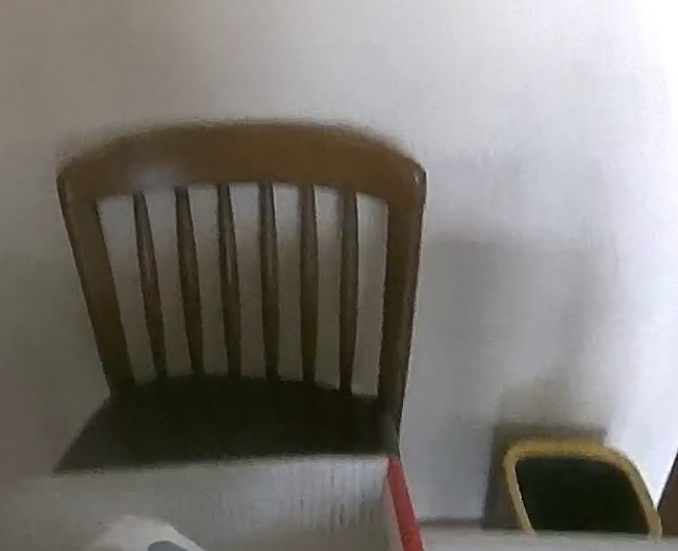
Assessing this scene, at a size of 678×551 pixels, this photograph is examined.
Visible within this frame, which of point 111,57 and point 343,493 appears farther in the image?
point 111,57

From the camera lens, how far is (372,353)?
1.037m

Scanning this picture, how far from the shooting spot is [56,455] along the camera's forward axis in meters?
1.185

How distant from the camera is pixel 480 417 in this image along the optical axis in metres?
1.189

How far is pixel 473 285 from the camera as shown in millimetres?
1082

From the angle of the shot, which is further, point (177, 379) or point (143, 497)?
point (177, 379)

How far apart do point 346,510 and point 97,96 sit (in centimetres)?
75.8

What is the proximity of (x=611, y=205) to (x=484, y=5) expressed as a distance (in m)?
0.322

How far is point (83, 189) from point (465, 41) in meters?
0.501

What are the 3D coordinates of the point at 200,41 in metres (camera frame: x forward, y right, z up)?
(0.905, -0.154, 0.289)

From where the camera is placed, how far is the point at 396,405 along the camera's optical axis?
1.046 meters

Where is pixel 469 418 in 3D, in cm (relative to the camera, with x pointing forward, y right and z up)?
(118.7, 20.5, -21.4)

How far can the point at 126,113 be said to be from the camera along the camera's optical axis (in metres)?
0.941

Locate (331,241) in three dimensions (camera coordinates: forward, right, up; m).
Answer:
(0.996, -0.009, 0.044)

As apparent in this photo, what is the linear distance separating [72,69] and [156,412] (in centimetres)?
47.1

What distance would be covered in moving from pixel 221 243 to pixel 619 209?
0.546 m

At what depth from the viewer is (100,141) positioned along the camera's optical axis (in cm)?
95.4

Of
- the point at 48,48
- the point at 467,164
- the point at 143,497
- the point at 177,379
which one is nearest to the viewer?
the point at 143,497

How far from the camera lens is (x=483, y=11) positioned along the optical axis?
90.5 cm

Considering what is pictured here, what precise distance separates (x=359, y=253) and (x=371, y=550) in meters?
0.677

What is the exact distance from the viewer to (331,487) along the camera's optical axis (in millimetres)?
304

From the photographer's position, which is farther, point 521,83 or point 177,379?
point 177,379

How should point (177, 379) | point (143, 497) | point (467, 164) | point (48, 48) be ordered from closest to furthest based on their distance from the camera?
point (143, 497)
point (48, 48)
point (467, 164)
point (177, 379)
